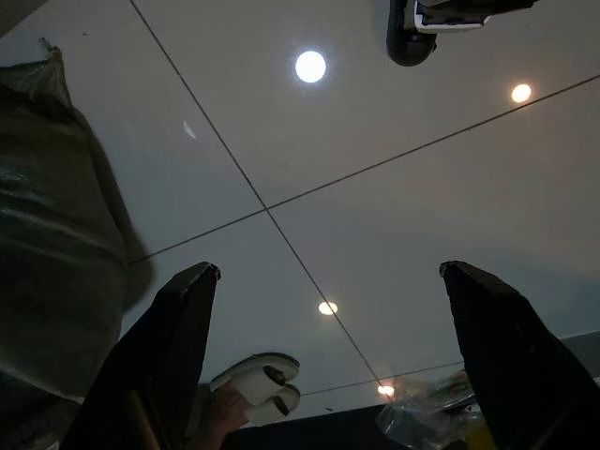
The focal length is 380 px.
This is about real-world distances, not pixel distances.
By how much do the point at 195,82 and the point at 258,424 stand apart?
2.947 feet

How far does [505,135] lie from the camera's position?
0.587 metres

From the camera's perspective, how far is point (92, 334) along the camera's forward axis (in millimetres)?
601

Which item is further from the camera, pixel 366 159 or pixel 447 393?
pixel 447 393

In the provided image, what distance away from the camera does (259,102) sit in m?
0.573

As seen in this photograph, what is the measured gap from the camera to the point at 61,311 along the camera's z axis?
0.550 meters

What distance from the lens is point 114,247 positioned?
2.172 ft

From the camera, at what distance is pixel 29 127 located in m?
0.530

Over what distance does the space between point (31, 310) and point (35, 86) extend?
0.326 metres

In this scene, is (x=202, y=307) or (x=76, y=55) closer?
(x=202, y=307)

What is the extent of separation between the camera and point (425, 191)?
0.652 metres

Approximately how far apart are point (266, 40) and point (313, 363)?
76.1cm

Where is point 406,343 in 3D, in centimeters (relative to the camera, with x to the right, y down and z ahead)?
(24.1, 29.2, 90.2)

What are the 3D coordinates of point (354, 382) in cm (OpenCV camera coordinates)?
(12.9, 42.7, 100.1)

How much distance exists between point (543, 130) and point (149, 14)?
1.976ft

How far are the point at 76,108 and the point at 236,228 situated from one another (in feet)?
1.073

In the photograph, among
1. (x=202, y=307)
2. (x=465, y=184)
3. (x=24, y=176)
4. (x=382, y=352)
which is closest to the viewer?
(x=202, y=307)

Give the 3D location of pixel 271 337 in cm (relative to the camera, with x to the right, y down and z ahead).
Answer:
(-8.5, 28.0, 91.0)

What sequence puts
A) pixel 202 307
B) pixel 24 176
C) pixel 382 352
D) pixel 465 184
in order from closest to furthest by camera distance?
pixel 202 307 → pixel 24 176 → pixel 465 184 → pixel 382 352

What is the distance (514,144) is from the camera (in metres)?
0.596

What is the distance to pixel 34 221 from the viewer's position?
519mm

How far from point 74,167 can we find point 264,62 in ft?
1.090

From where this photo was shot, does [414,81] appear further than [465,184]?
No
